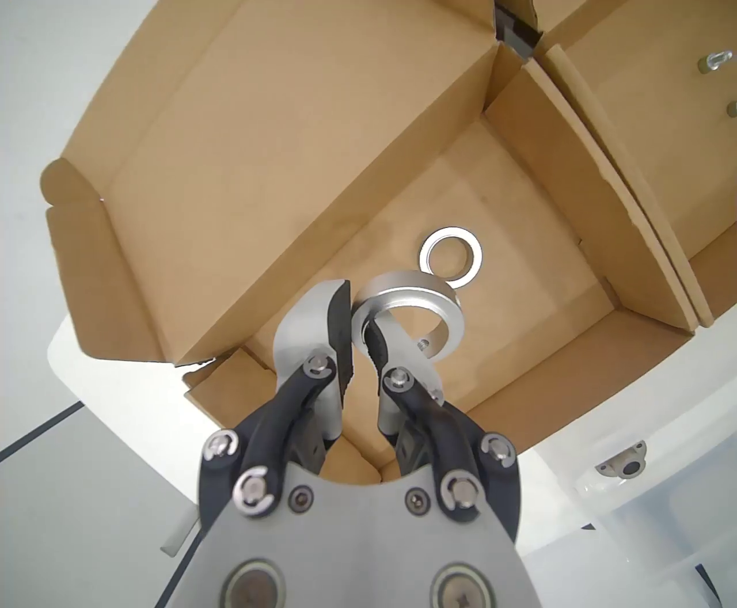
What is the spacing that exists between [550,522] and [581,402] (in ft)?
0.742

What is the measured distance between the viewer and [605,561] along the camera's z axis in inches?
11.82

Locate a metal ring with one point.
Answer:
(439, 306)

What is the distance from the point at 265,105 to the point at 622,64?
0.265m

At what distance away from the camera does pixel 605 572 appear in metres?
0.304

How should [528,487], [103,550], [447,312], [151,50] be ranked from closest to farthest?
[447,312]
[151,50]
[528,487]
[103,550]

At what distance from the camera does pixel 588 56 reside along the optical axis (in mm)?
180

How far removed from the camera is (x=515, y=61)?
141 mm

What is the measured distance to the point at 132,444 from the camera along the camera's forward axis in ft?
1.102

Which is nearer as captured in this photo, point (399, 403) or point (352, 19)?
point (399, 403)

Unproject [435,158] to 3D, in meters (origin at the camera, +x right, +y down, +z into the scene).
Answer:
(0.059, -0.115, 0.210)

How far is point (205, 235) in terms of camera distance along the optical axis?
0.207m

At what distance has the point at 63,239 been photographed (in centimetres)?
21.8

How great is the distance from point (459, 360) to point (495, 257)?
98 mm

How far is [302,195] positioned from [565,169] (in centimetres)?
17.3

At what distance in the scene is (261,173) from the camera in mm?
188

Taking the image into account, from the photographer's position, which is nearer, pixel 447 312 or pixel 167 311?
pixel 447 312

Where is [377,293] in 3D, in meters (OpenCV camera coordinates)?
(0.008, -0.006, 0.118)
